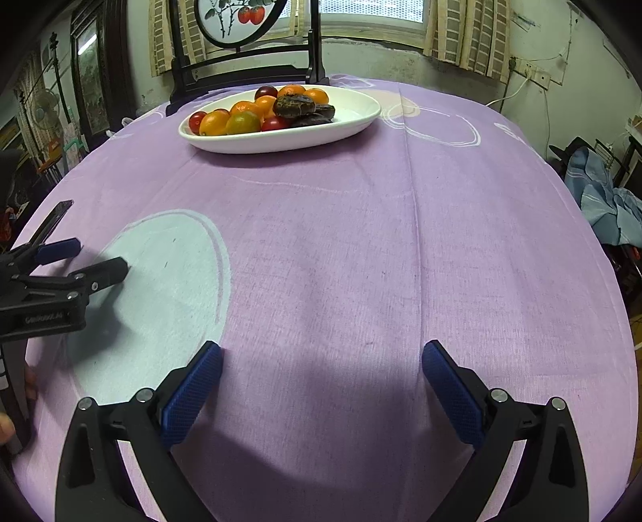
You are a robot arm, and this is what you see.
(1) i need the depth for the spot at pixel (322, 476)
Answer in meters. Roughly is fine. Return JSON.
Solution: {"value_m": 0.08}
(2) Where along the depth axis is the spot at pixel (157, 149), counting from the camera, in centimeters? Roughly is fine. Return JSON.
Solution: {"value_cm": 26}
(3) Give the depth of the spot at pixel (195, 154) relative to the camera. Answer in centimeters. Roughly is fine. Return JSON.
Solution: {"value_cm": 24}
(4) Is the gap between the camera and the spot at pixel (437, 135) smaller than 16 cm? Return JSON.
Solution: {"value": false}
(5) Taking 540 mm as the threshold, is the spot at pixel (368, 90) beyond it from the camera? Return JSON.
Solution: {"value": false}
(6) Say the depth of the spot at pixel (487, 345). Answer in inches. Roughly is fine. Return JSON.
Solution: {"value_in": 4}
